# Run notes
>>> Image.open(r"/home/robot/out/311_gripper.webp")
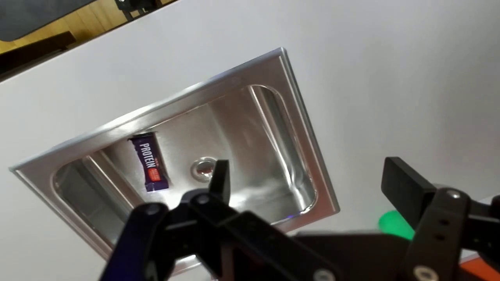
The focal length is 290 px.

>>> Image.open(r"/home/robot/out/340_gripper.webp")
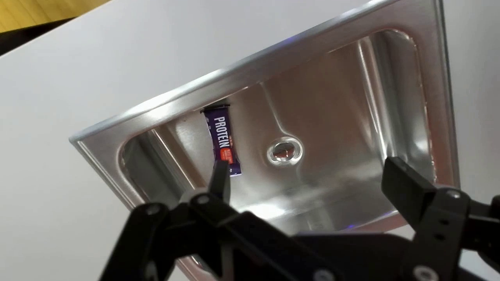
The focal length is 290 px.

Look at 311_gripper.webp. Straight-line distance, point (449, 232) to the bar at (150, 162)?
around 57.9 cm
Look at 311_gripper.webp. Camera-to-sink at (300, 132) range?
around 49.9 cm
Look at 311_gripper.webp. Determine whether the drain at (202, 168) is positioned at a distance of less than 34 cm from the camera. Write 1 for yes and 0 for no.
0
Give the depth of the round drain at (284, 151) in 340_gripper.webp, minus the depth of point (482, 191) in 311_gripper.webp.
-8.9 cm
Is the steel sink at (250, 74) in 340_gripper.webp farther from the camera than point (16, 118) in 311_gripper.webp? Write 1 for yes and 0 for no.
0
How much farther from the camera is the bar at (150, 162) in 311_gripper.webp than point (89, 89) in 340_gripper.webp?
24.8 cm
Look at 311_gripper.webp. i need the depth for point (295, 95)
around 46.3 cm
